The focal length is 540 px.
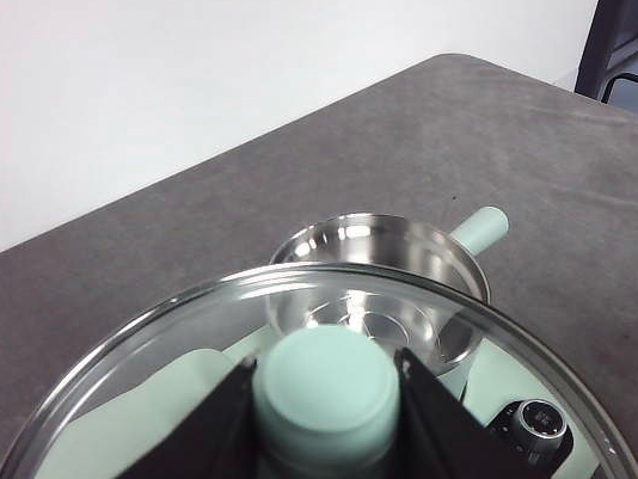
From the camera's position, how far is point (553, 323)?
529mm

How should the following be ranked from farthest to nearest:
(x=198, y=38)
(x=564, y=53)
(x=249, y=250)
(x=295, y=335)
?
(x=564, y=53) → (x=198, y=38) → (x=249, y=250) → (x=295, y=335)

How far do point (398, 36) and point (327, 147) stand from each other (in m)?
0.273

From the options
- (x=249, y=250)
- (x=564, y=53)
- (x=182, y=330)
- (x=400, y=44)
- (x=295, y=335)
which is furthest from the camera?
(x=564, y=53)

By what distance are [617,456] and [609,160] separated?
701 mm

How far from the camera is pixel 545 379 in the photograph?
6.19 inches

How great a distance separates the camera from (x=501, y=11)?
1076mm

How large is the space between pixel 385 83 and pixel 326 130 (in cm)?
18.5

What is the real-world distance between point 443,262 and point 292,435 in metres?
0.312

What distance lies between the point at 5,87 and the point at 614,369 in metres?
0.637

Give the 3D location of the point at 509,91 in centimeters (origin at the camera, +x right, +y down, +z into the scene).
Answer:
(31.3, -24.4, 89.1)

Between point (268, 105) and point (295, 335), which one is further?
point (268, 105)

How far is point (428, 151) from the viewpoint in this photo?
30.01 inches

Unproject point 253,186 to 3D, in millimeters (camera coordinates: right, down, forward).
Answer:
(-84, -68, 703)

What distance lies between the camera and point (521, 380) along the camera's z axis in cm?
41.1

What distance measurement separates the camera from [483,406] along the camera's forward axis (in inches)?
15.59

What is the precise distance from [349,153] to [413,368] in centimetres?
66.8

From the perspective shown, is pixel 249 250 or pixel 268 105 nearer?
pixel 249 250

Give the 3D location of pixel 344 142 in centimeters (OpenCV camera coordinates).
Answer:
(3.7, -14.0, 78.1)

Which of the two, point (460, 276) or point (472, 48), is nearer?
point (460, 276)

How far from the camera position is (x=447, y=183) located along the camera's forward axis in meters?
0.705

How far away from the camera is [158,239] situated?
627 millimetres

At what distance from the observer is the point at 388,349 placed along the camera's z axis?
17.3 cm
